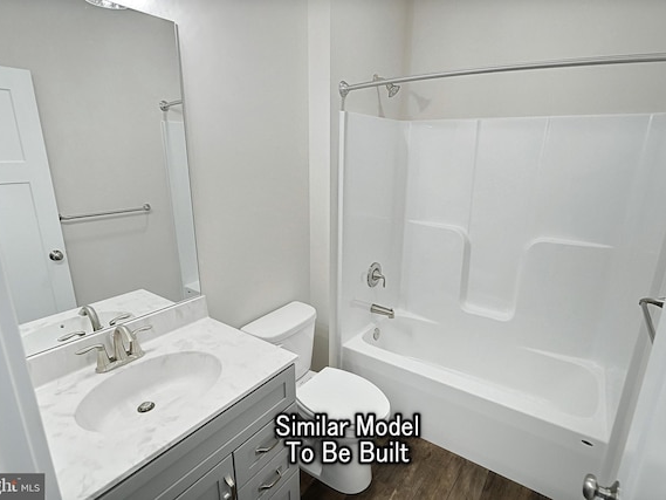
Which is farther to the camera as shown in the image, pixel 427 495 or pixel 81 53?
pixel 427 495

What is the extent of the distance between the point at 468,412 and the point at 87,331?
5.53ft

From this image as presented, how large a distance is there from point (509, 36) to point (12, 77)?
2.33 meters

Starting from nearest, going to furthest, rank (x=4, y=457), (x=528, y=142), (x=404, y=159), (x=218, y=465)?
1. (x=4, y=457)
2. (x=218, y=465)
3. (x=528, y=142)
4. (x=404, y=159)

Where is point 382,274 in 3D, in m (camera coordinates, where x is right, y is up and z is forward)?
(0.33, -0.17, 2.36)

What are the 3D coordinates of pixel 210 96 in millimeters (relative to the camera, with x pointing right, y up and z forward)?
(-486, 607, 1395)

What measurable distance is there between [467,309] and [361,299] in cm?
74

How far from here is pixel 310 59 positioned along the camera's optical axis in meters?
1.75

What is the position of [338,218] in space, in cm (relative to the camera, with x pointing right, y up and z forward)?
(3, 18, 195)

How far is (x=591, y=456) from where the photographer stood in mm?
1450

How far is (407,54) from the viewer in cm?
238

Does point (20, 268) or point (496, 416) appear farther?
point (496, 416)

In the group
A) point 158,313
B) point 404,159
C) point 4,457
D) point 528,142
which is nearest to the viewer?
point 4,457

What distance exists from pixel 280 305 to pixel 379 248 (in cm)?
79

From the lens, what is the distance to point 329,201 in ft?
6.17

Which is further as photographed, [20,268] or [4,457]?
[20,268]

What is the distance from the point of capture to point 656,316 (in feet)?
4.45

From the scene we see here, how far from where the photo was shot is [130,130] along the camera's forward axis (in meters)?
1.21

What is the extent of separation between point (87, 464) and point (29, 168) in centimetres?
81

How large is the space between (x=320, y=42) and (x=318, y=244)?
101cm

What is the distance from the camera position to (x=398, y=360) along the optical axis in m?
1.93

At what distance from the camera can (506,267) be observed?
218 cm

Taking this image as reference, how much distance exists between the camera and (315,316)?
75.2 inches
